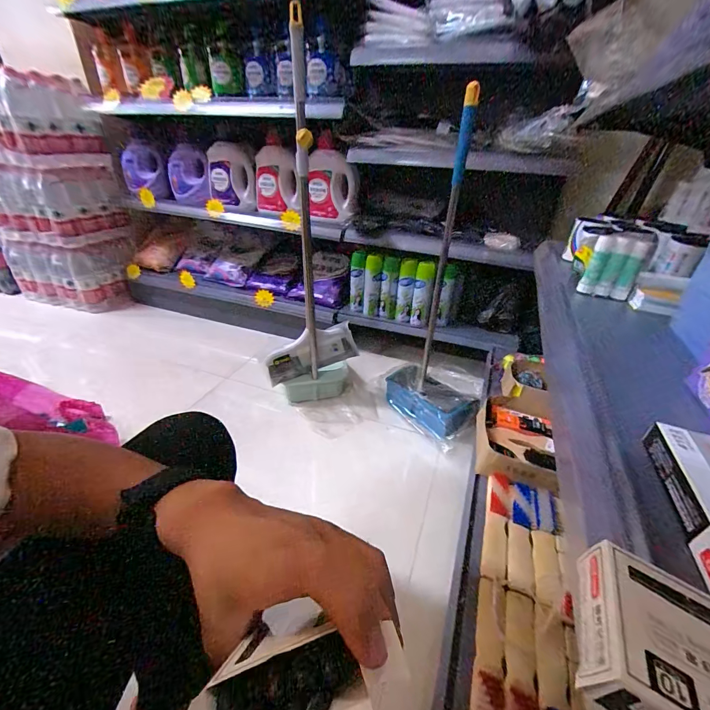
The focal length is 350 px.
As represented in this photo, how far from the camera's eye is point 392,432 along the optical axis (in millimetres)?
1103

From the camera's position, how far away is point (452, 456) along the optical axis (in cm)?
100.4

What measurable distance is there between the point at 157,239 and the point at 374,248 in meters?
1.07

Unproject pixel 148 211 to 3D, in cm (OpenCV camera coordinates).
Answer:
(-90.8, -63.3, 152.5)

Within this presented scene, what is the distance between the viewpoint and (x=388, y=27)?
92.4 cm

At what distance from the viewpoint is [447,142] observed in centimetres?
102.4

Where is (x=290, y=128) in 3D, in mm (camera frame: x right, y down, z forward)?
(-217, -759, 1163)

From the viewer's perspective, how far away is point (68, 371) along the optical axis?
1.98 metres

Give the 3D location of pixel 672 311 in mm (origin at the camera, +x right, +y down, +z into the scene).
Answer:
(500, -69, 547)

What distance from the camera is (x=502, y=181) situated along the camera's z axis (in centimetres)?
101.0

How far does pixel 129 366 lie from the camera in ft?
6.39

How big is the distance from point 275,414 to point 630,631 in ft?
3.59

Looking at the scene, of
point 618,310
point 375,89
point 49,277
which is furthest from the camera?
point 49,277

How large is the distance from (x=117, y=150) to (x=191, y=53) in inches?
18.29

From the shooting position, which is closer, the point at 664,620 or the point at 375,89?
the point at 664,620

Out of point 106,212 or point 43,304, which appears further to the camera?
point 43,304

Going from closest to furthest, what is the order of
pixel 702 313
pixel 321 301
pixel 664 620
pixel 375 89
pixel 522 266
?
pixel 664 620 < pixel 702 313 < pixel 375 89 < pixel 522 266 < pixel 321 301

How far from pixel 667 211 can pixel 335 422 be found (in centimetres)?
101.8

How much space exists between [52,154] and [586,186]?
6.087 ft

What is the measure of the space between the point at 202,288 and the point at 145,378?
73.4cm

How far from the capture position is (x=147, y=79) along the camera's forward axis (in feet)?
4.20

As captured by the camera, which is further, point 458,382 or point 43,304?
point 43,304

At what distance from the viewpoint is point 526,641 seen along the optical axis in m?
0.49
